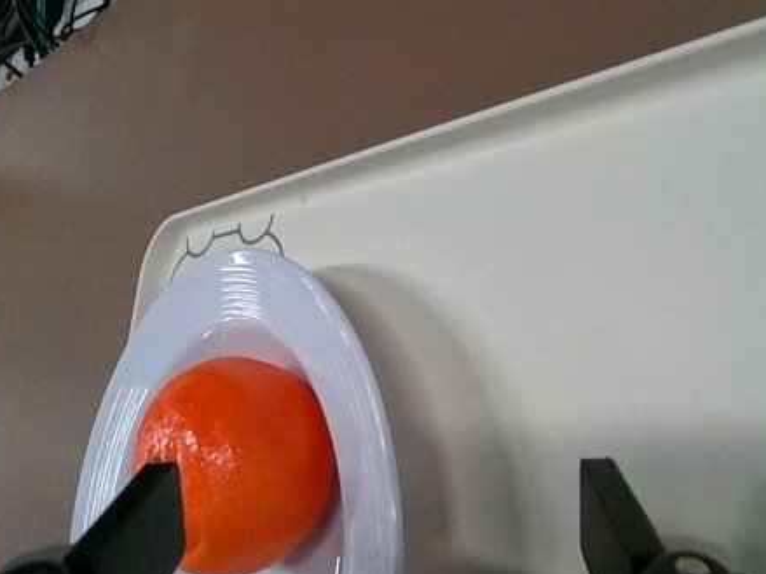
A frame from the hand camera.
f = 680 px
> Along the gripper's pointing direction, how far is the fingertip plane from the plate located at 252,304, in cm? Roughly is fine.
11 cm
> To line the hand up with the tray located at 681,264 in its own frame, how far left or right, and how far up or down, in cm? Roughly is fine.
Right 8 cm, up 5 cm
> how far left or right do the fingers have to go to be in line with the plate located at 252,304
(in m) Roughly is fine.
Left 0.06 m
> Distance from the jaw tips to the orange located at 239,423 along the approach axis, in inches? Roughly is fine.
2 in
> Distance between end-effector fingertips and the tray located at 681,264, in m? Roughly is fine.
0.10 m
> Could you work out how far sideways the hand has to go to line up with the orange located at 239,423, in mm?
Left 51 mm
